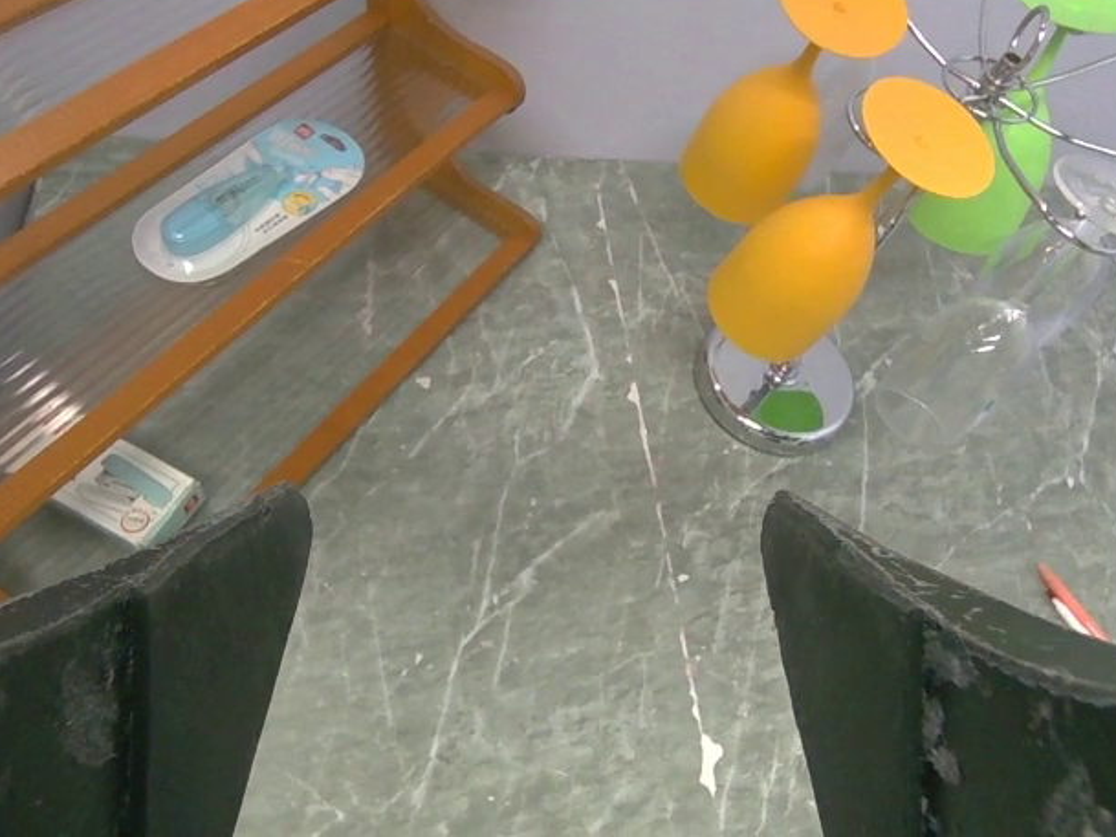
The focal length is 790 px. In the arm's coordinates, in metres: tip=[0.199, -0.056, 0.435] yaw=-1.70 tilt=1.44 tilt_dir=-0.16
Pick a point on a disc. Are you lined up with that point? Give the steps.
Disc: at (922, 130)
Spot straight below the gripper: (428, 770)
Gap right in the picture ≈ 0.201 m
Gap up in the picture ≈ 0.257 m
Picture right, in the arm's axes = (cos(yaw), sin(yaw)) = (cos(-1.70), sin(-1.70)) = (-0.129, -0.992)
Picture up, in the arm's axes = (-sin(yaw), cos(yaw)) = (0.992, -0.129)
Move = gap right · picture right + gap up · picture up = 0.201 · (-0.129, -0.992) + 0.257 · (0.992, -0.129) = (0.229, -0.233) m
Goal = tip + move = (0.199, -0.056) + (0.229, -0.233) = (0.428, -0.289) m
Length of the move = √(0.229² + (-0.233)²) = 0.327 m
Lined up (within 0.02 m)? 0.327 ≥ 0.02, so no
